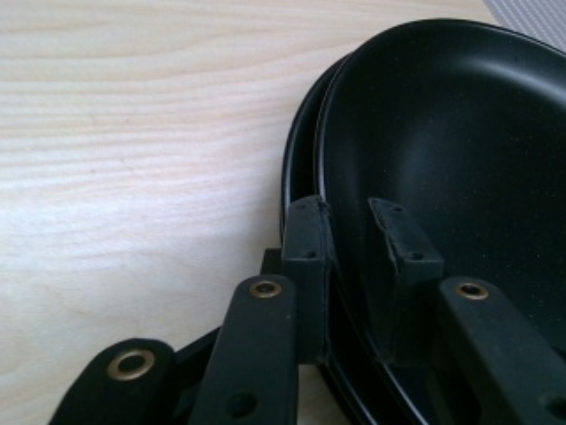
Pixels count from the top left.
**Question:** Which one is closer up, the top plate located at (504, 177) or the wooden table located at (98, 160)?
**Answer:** The wooden table is nearer.

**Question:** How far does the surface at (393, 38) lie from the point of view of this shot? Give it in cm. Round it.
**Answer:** Somewhere near 17 centimeters.

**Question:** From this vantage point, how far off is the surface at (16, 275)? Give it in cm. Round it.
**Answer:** I'd say 13 centimeters.

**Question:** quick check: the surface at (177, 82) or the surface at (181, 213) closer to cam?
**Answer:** The surface at (181, 213), I think.

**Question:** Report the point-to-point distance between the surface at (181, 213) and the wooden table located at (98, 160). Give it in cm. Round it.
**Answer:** It's about 4 centimeters.

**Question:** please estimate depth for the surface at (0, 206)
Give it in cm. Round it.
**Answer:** 14 centimeters, roughly.

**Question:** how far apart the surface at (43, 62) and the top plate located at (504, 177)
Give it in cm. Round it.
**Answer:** I get 22 centimeters.

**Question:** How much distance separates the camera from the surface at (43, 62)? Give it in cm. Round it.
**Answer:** Roughly 17 centimeters.

